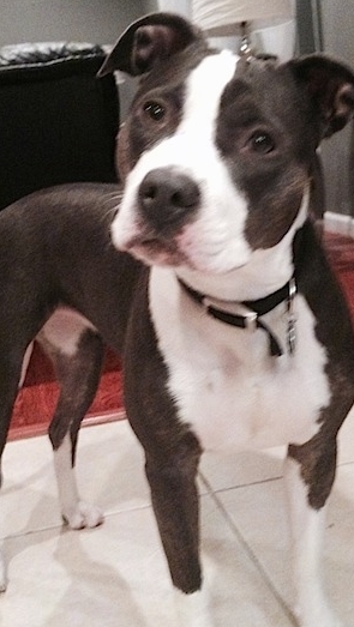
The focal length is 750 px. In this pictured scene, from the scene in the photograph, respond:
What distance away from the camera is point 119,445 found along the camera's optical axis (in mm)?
2252

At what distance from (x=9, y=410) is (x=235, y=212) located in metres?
0.90

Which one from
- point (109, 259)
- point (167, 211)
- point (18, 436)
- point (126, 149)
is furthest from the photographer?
point (18, 436)

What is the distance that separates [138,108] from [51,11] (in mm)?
6357

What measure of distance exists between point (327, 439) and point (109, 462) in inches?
39.6

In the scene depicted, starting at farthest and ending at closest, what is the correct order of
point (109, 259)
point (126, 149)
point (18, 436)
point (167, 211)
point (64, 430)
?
point (18, 436), point (64, 430), point (109, 259), point (126, 149), point (167, 211)

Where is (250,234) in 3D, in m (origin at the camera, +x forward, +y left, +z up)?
(1.02, -0.10, 0.11)

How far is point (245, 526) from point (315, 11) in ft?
11.1

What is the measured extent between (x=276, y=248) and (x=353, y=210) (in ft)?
10.7

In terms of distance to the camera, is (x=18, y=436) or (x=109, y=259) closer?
(x=109, y=259)

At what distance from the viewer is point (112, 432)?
2.34 metres

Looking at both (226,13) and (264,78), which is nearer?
(264,78)

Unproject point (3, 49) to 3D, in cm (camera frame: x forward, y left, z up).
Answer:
(397, 93, 141)

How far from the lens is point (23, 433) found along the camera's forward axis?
7.84 feet

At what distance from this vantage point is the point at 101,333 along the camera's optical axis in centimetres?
169

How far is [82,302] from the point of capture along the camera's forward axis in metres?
1.68

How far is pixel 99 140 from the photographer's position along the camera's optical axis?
292cm

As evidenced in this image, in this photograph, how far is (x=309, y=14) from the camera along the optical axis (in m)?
4.33

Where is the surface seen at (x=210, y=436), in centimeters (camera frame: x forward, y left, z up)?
(123, -5, -20)

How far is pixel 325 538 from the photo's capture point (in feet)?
5.50

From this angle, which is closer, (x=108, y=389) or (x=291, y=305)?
(x=291, y=305)

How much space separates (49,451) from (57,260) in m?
0.82

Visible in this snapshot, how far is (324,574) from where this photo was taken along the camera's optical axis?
148 cm
